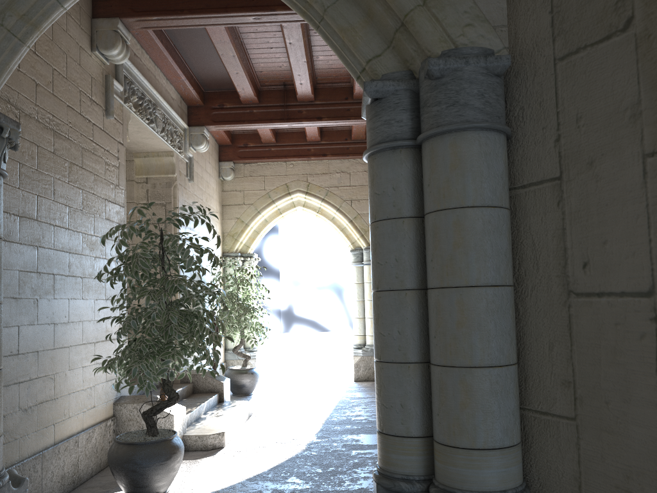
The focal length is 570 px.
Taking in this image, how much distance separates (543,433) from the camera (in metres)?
1.68

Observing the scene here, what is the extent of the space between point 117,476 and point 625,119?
9.33 feet

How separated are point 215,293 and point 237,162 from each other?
15.1ft

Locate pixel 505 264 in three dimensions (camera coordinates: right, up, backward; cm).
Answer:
(52, 2, -167)

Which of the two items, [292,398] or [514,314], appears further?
[292,398]

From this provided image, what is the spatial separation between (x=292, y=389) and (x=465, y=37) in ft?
18.6

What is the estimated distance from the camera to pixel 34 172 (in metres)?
2.98

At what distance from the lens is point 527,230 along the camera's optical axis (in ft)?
5.69

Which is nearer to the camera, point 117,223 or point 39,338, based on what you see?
point 39,338

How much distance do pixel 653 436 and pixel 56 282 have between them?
9.66 ft

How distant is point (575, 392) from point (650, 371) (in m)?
0.24

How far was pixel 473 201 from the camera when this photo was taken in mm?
1656

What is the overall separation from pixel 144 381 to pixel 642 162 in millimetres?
2494

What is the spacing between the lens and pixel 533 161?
1.71 metres

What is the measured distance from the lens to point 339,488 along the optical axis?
3.13 m

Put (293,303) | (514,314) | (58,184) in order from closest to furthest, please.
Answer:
(514,314) → (58,184) → (293,303)

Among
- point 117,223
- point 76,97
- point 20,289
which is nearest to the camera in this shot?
point 20,289

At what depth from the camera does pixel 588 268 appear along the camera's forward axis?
5.05ft

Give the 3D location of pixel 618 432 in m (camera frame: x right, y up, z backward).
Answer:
(0.75, -0.41, -1.46)

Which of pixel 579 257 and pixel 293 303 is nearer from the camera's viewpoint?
pixel 579 257

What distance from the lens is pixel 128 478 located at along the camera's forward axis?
2.98 metres

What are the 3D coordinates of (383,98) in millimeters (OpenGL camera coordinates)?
(180, 572, -1865)

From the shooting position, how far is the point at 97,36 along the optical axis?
372cm
